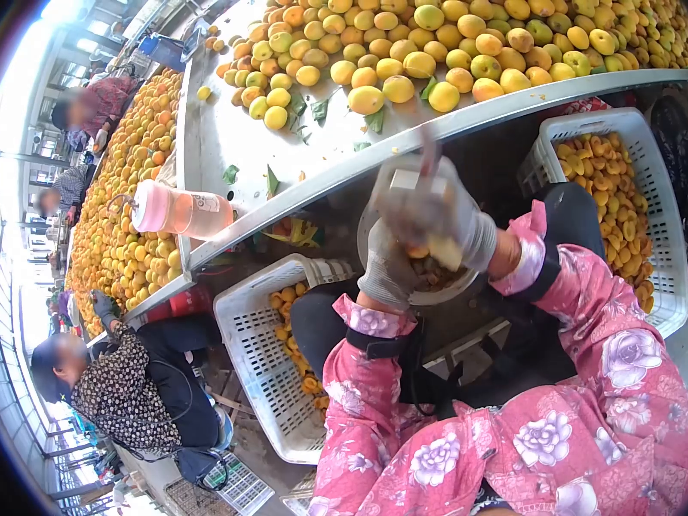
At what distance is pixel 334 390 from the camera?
0.29 m

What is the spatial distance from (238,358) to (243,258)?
0.34 meters

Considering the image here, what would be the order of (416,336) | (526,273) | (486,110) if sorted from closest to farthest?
1. (526,273)
2. (486,110)
3. (416,336)

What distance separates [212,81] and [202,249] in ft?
1.61

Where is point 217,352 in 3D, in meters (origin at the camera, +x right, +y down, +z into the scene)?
(-0.597, 0.438, 1.070)

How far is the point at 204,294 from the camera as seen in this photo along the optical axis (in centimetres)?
101.2

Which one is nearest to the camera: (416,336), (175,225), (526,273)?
(526,273)

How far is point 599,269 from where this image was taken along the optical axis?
16.7 centimetres

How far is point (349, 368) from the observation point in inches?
11.45

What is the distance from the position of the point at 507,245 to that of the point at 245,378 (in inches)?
28.17

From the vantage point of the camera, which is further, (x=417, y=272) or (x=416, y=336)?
(x=416, y=336)

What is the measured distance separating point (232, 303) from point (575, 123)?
961 mm

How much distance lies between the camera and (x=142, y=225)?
0.941ft

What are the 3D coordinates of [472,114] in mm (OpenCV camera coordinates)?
(138, -158, 233)

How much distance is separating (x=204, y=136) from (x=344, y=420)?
2.054ft

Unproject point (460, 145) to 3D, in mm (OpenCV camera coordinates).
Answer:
(358, -354, 712)

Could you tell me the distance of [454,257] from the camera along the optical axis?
0.19 m

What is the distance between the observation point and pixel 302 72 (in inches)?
13.96

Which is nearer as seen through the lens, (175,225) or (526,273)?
(526,273)

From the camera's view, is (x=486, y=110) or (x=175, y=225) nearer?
(x=486, y=110)

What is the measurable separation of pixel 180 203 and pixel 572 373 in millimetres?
656

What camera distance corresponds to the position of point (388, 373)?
0.956ft

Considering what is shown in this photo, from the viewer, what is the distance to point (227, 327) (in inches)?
26.80
